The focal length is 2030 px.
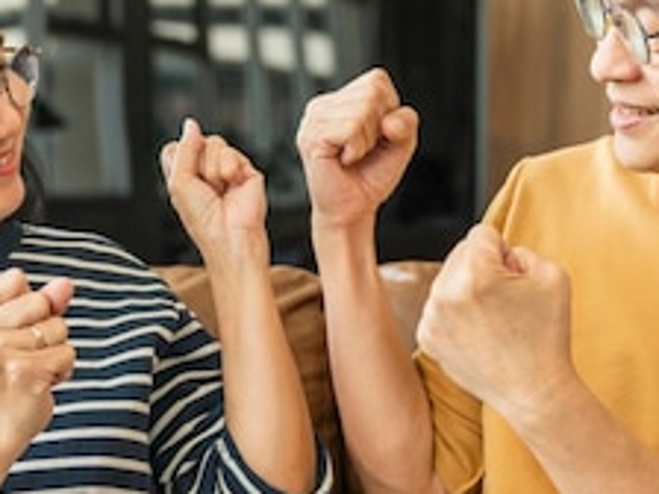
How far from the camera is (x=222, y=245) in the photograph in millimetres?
1775

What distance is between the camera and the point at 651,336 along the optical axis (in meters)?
1.72

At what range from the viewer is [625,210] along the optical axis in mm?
1797

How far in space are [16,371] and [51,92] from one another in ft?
11.7

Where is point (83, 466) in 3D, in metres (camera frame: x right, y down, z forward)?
(-0.21, 0.18, 1.69)

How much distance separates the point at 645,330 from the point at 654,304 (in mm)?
26

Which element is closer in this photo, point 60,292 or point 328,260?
point 60,292

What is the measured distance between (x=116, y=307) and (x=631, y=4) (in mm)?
517

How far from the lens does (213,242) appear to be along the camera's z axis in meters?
1.78

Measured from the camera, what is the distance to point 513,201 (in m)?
1.87

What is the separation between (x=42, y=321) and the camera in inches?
58.9

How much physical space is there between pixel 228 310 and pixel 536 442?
1.23 feet

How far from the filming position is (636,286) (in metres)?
1.75

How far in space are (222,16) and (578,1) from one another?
11.0 ft

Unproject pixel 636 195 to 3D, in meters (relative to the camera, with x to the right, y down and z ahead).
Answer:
(0.27, -0.05, 1.81)

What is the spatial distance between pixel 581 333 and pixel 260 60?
11.0 ft

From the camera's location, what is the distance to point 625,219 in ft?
5.88

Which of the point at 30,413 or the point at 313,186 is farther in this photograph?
the point at 313,186

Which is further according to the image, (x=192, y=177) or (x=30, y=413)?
(x=192, y=177)

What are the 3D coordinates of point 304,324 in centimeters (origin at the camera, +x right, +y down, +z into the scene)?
(-2, 8, 195)

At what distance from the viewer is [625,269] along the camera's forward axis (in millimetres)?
1762
